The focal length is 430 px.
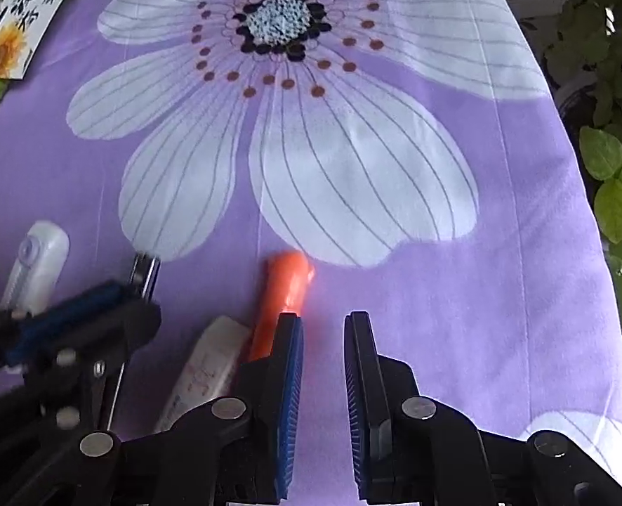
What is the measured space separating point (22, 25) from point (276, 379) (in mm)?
301

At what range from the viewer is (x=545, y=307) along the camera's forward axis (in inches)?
5.16

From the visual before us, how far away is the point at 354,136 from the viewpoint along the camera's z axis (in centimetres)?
16.5

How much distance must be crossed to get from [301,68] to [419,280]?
0.351 ft

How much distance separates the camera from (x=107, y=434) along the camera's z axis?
72mm

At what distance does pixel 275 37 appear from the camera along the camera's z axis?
0.190m

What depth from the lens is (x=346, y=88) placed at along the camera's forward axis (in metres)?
0.172

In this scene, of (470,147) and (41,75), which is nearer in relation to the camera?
(470,147)

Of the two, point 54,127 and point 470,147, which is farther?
point 54,127

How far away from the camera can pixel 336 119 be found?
0.169 metres

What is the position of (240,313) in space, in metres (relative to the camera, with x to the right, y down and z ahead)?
(-0.026, 0.023, 0.160)

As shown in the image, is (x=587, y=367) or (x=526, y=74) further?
(x=526, y=74)

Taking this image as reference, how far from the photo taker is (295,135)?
0.172m

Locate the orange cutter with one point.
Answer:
(283, 303)

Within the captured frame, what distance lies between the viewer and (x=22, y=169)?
0.718 ft

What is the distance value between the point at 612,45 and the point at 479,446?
0.434 metres

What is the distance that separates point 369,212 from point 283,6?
0.121 metres

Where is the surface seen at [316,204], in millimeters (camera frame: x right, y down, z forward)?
(2, -18, 163)
